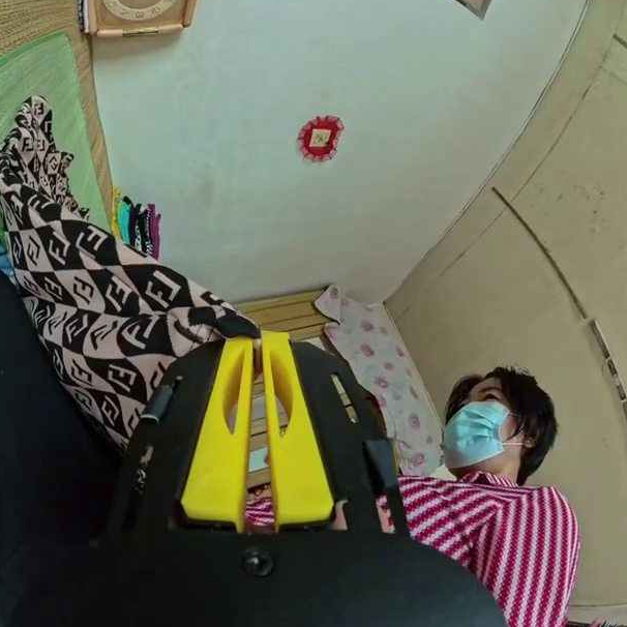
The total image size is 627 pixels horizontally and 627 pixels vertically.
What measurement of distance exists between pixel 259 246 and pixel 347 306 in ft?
3.575

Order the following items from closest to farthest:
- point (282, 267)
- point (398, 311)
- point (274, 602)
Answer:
1. point (274, 602)
2. point (282, 267)
3. point (398, 311)

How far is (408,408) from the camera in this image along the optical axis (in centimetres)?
230.3

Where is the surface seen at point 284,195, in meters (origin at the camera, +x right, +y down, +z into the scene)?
(-0.164, -0.741, 1.734)

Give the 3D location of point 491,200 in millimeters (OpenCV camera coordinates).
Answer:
(1712, -1075, 2407)

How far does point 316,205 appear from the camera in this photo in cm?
191.7

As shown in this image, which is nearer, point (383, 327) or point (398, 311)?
point (383, 327)

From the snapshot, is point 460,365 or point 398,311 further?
point 398,311

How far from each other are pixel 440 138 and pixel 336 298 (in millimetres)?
1608

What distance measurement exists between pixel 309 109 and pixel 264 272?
129.7cm

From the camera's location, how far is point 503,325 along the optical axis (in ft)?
8.048

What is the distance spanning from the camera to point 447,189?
2305 millimetres

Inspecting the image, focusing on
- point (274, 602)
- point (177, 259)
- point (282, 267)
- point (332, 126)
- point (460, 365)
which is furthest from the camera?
point (460, 365)

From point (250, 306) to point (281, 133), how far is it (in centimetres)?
148.0

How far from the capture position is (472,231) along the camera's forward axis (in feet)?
8.659

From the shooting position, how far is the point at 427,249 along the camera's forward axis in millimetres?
3041

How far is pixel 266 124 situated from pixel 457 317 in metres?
2.526

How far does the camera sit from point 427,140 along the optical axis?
176.4 cm

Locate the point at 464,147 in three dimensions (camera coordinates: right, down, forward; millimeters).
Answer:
(1201, -1276, 1924)

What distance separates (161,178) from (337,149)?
1.011 m

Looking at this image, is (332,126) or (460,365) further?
(460,365)

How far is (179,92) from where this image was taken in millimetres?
970

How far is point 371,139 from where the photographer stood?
1.615 m
